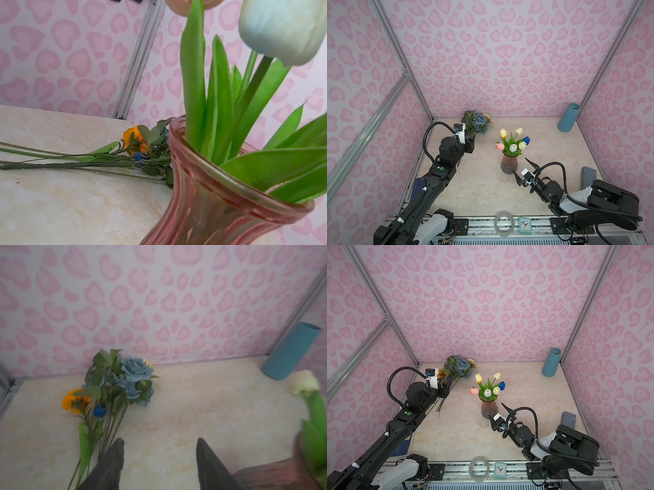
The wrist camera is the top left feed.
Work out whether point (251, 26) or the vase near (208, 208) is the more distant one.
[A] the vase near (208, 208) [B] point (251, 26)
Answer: [A] the vase near (208, 208)
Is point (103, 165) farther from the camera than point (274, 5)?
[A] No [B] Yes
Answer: [B] Yes
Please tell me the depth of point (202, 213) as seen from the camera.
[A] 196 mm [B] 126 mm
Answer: [B] 126 mm
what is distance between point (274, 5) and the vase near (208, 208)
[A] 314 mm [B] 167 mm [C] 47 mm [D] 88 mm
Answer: [D] 88 mm
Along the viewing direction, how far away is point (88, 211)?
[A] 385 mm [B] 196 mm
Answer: [A] 385 mm
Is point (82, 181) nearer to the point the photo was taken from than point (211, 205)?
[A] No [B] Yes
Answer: [A] No
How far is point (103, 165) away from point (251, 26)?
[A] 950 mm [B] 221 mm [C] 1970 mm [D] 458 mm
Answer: [D] 458 mm
